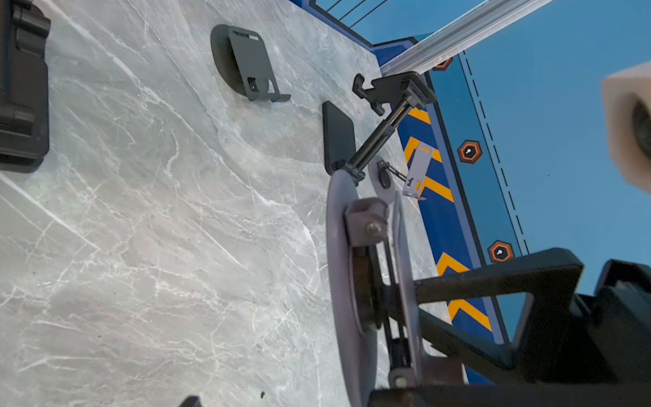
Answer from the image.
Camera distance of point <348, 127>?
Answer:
55 cm
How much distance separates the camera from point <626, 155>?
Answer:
11 cm
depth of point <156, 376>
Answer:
24 cm
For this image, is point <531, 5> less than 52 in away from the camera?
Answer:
yes
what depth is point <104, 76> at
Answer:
27 cm
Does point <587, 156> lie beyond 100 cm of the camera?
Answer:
no
